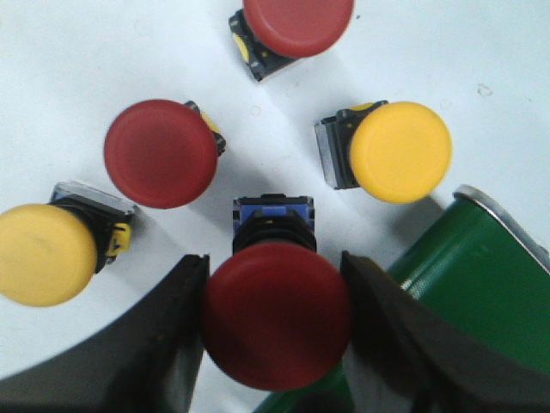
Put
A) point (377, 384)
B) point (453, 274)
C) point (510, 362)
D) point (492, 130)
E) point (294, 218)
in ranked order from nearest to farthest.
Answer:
point (510, 362), point (377, 384), point (294, 218), point (453, 274), point (492, 130)

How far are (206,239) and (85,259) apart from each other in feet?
0.27

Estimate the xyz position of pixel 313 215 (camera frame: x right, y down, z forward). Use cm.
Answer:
(1.5, 1.1, 16.3)

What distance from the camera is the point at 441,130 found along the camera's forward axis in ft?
0.51

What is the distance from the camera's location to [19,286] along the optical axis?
148 millimetres

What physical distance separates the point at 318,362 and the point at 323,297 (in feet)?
0.05

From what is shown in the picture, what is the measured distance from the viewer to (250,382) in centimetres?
10.3

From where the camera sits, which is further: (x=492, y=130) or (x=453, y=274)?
(x=492, y=130)

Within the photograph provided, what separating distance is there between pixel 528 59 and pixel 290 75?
0.442 ft

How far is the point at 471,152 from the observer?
0.789 ft

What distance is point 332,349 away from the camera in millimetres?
103

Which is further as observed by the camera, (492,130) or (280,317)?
(492,130)

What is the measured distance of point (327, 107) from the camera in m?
0.23

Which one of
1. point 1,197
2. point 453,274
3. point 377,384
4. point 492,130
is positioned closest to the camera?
point 377,384

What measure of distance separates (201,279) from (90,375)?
5.2 centimetres

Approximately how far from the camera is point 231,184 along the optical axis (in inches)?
8.88

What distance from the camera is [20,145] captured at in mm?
210

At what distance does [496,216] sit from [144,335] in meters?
0.15

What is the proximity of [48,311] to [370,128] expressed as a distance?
0.617 ft

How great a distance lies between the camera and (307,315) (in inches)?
4.02

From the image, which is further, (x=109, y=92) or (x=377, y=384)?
(x=109, y=92)

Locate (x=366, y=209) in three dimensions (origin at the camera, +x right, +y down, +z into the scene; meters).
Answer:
(0.051, 0.012, 0.237)

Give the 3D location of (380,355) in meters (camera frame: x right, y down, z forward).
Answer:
(0.022, 0.036, 0.090)
